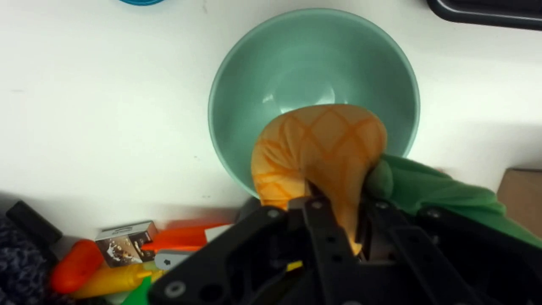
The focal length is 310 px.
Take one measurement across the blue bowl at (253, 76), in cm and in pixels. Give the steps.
Actual size ≈ 15.9 cm
Opposite edges: (208, 120), (411, 67)
Size in the image = √((411 - 208)² + (120 - 67)²) = 210 px
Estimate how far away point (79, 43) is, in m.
0.320
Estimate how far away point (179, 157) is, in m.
0.368
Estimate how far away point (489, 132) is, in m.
0.335
